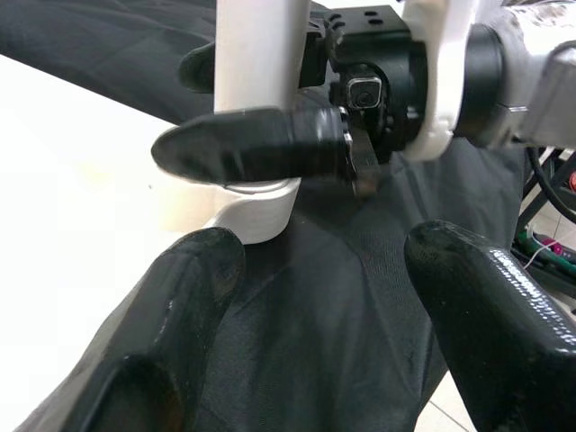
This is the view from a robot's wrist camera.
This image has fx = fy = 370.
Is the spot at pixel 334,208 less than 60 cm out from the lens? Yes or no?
yes
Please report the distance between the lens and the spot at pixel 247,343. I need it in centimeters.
approx. 16.5 cm
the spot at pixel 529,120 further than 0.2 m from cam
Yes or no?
no
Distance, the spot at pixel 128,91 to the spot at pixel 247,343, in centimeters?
approx. 22.9 cm
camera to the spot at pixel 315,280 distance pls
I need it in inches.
approx. 7.8 in
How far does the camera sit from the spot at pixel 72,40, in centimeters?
approx. 33.5 cm
